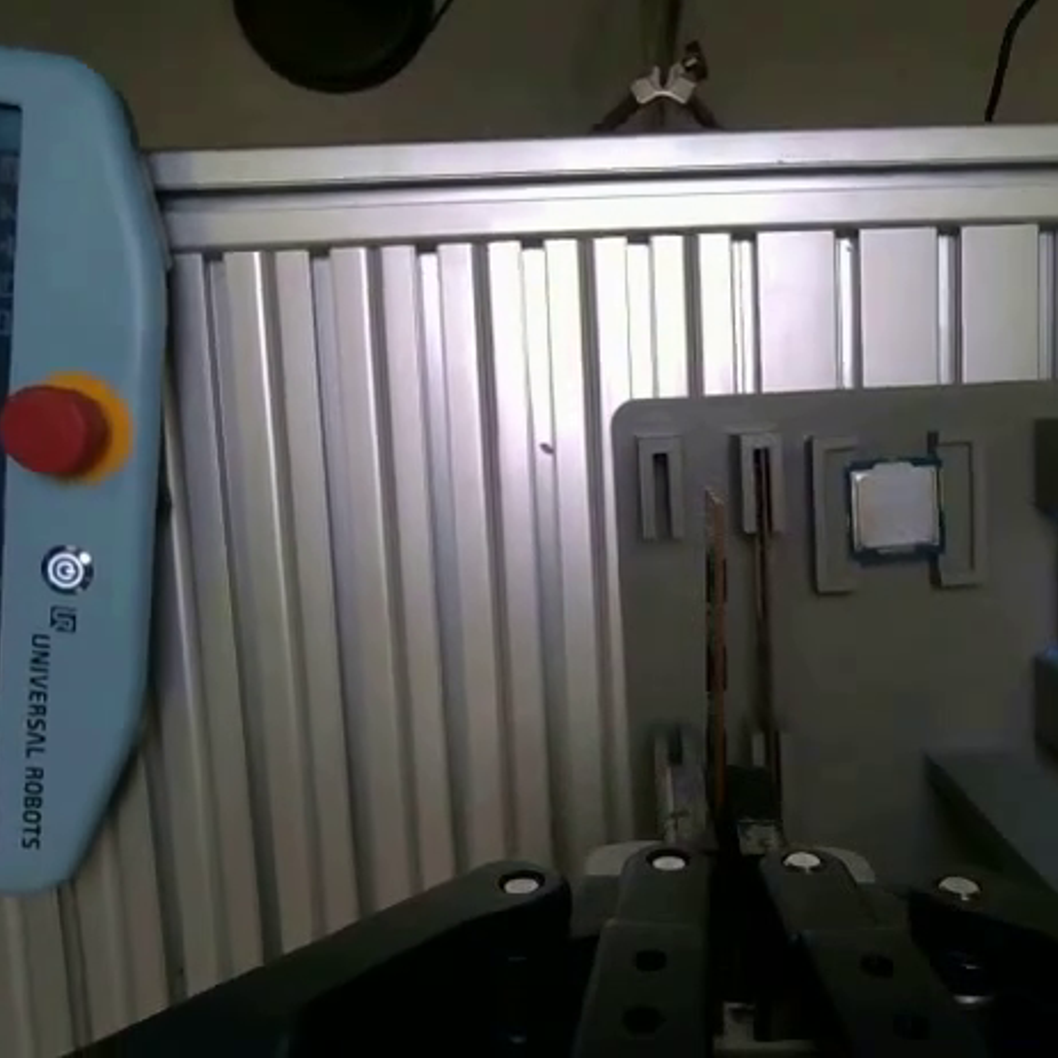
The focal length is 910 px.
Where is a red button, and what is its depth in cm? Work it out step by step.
Position in the image: (53, 427)
Edge pixels: (52, 385), (52, 475)
Size in the image = 475 - 385 = 90 px
Actual size ≈ 2.9 cm
Depth = focal length · actual size / size in the image = 910 · 2.9 / 90 = 29.3 cm
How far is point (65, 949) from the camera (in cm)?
36.0
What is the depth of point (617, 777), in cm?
35.9
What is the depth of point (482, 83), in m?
1.106
